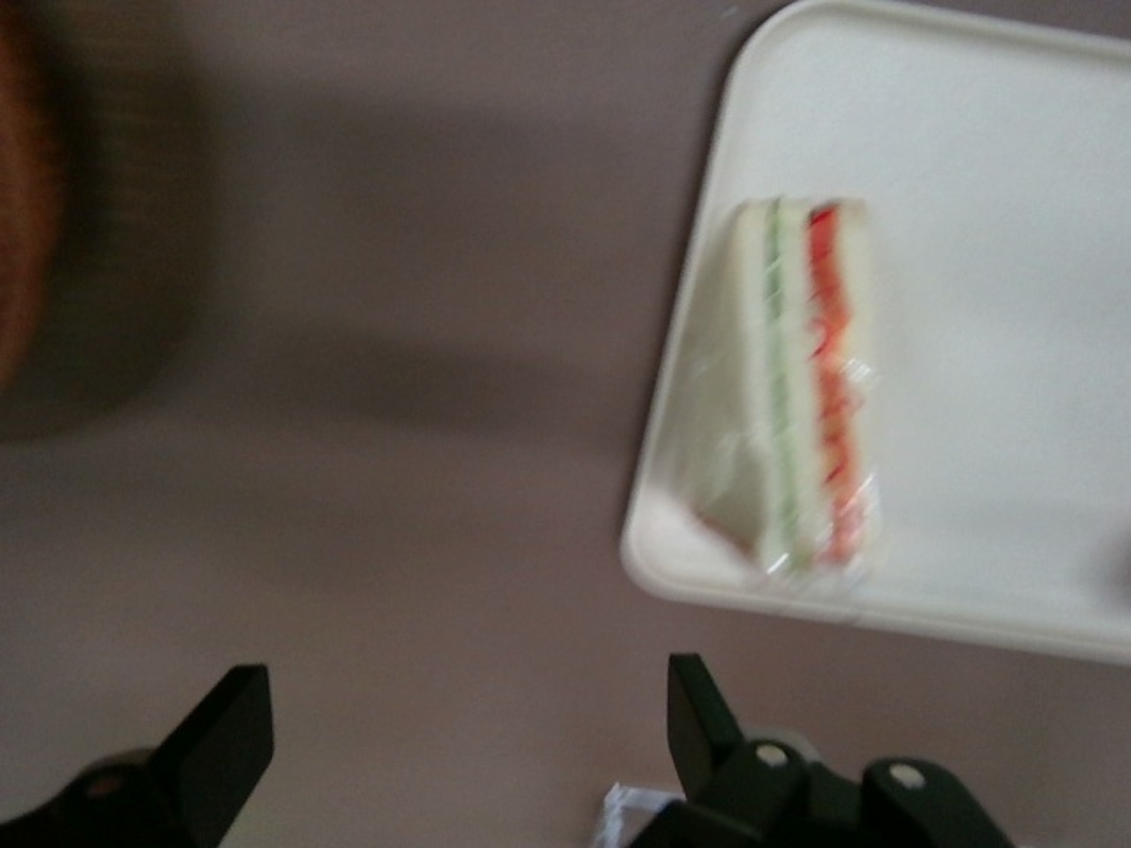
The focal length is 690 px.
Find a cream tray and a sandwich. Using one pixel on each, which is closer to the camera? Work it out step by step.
Cream tray: pixel (988, 195), depth ≈ 27.4 cm
Sandwich: pixel (803, 391), depth ≈ 24.5 cm
Compare the depths: 24.5 < 27.4
Answer: sandwich
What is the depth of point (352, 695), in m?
0.41
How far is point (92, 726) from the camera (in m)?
0.43
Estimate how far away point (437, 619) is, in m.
0.38
